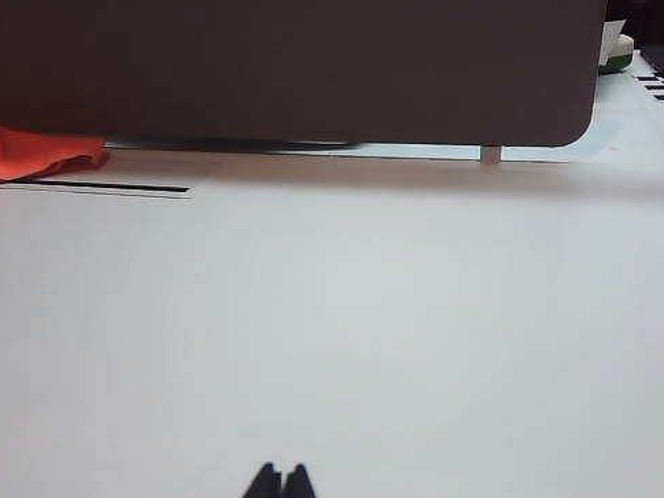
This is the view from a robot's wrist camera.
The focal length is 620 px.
> When you look at this picture and think about how far things are from the camera, which would you say is nearer, the surface at column 205, row 185 or the surface at column 394, row 420?
The surface at column 394, row 420
> Could you check which is nearer to the camera, the surface at column 316, row 7 or the surface at column 642, row 452?
The surface at column 642, row 452
> what is distance of the surface at column 615, row 382 to the camera
Roughly 0.364 meters
> Not the pixel distance, the real one: how far is the surface at column 205, row 185 from the surface at column 615, row 382?
Roughly 0.476 meters
> the camera and the surface at column 401, row 13 more than 0.4 meters apart? (Y/N)
Y
> Say whether the surface at column 395, row 118 is located less than 0.4 meters from the camera that shot this. (Y/N)
N
> Taking depth into account, what's the distance between the surface at column 395, row 118 and the surface at column 401, row 13?
Roughly 0.114 meters
